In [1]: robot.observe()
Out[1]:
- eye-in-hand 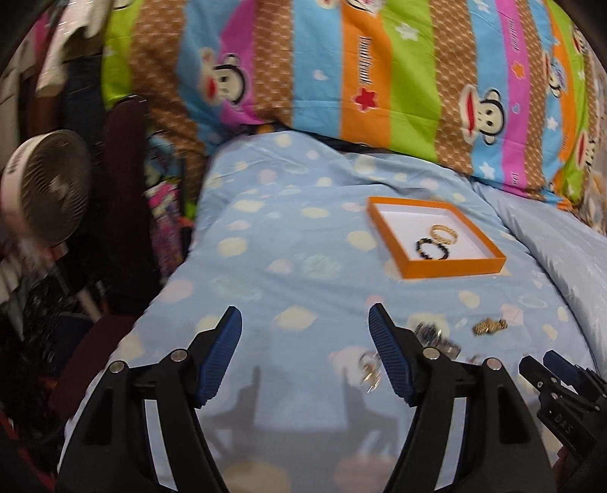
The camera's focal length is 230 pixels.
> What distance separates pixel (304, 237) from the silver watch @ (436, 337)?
The estimated distance from the silver watch @ (436, 337) to pixel (304, 237) is 24.1 cm.
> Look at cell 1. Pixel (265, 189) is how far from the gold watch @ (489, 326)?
The direct distance between the gold watch @ (489, 326) and pixel (265, 189) works out to 51.3 cm.
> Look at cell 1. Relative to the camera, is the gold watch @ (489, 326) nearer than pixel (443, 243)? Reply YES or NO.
YES
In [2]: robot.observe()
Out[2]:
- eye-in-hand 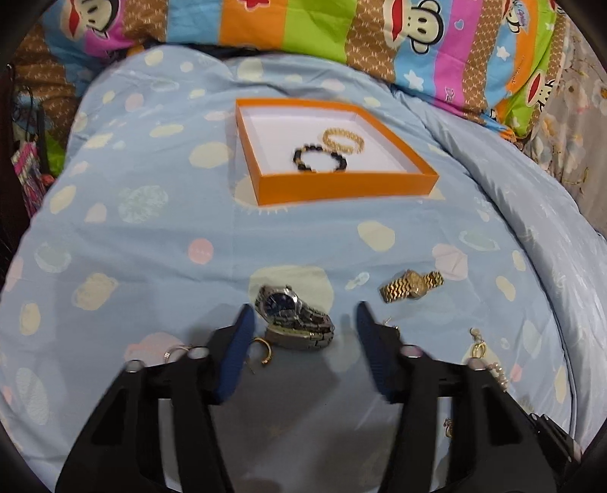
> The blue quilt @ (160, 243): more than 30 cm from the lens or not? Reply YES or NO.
NO
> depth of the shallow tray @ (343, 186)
The picture puts the shallow tray @ (343, 186) at a depth of 19.8 cm.
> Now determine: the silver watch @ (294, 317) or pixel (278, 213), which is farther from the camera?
Of the silver watch @ (294, 317) and pixel (278, 213), the more remote from the camera is pixel (278, 213).
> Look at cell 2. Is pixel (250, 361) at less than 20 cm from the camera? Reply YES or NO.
YES
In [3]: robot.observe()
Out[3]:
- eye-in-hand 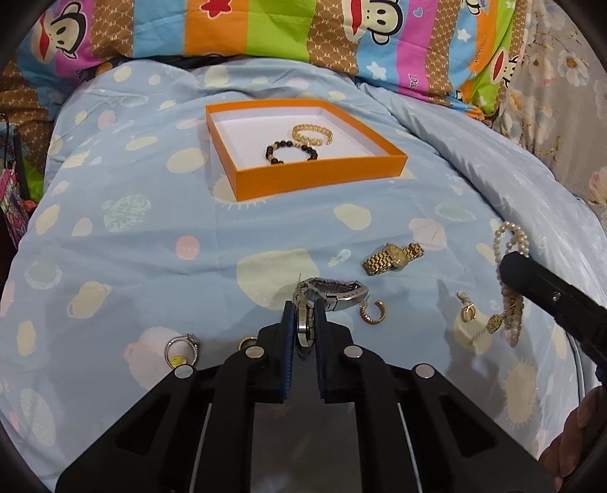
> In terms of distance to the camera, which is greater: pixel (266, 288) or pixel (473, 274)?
As for pixel (266, 288) and pixel (473, 274), the farther away is pixel (473, 274).
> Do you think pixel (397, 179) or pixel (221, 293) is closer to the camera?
Weighing pixel (397, 179) against pixel (221, 293) for camera distance, the nearer is pixel (221, 293).
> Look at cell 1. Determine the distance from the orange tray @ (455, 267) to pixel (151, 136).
As the crow flies, the orange tray @ (455, 267) to pixel (151, 136) is 67.6 cm.
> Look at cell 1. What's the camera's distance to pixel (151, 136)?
The camera sees pixel (151, 136) at a depth of 43.8 cm.
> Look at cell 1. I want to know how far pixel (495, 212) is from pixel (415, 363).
The vector from pixel (495, 212) to pixel (415, 363) has a length of 63.2 cm.
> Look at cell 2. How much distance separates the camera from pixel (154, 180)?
Pixel (154, 180) lies at roughly 19.2 cm from the camera.
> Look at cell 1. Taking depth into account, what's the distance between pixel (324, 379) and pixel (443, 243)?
Taking depth into account, pixel (324, 379) and pixel (443, 243) are 31.6 cm apart.
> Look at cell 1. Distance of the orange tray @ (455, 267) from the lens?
The distance between the lens and the orange tray @ (455, 267) is 27.6 cm.
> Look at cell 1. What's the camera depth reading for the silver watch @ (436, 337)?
The silver watch @ (436, 337) appears at a camera distance of 19.9 cm.
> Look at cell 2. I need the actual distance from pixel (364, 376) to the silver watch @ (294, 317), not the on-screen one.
The segment joining pixel (364, 376) and the silver watch @ (294, 317) has a length of 5.5 cm.
